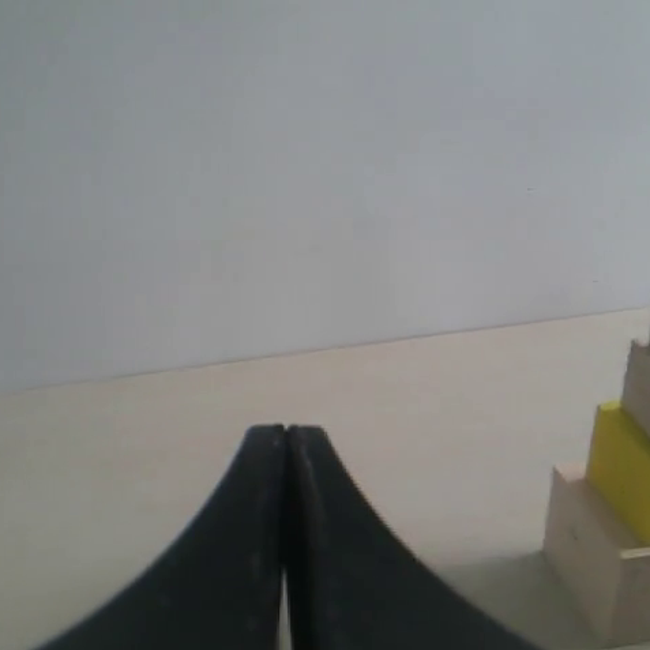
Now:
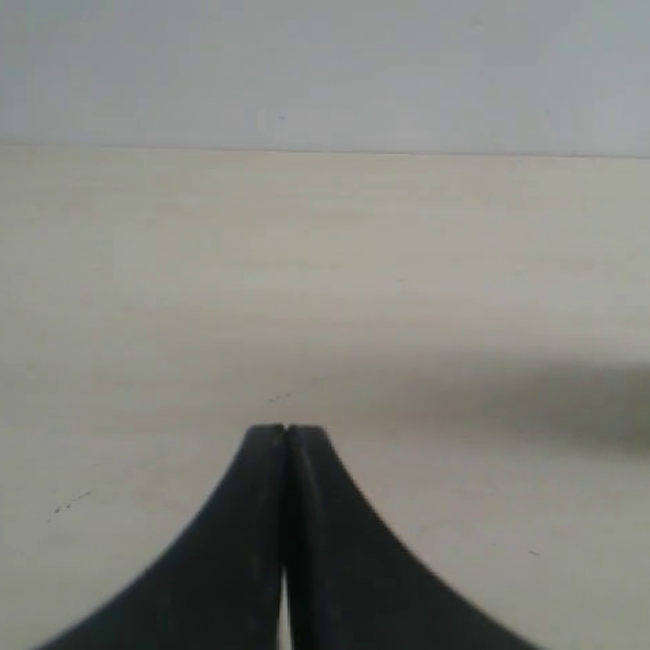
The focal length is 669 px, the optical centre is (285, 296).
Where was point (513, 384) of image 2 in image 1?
hidden
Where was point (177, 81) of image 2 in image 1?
[60, 329]
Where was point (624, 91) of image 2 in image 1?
[446, 284]
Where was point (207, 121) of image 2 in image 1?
[93, 358]
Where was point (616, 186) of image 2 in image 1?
[455, 365]
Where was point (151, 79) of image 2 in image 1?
[36, 331]
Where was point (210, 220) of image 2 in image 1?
[105, 467]
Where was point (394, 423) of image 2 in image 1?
out of view
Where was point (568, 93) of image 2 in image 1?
[402, 291]
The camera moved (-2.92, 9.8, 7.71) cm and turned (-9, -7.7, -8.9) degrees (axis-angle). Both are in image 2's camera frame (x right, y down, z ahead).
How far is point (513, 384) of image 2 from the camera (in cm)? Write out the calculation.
Same point in image 1: hidden, so can't triangulate
Estimated depth ~ 39.3 cm
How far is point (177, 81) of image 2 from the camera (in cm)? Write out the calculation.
Same point in image 1: (60, 329)
Lens distortion: small
Without the rotation = (60, 329) rotated by (9, 7.7, 8.9) degrees = (160, 197)
Parallax in y = 197 - 81 = 116 px
Pixels from centre = 197 - 296 = -99 px
Depth = (focal length * move down - pixels from centre * move ahead) / parallax = (669 * 9.8 - (-99) * 7.71) / 116 = (6556.2 - (-763.29)) / 116 = 7319.49 / 116 = 63.1 cm
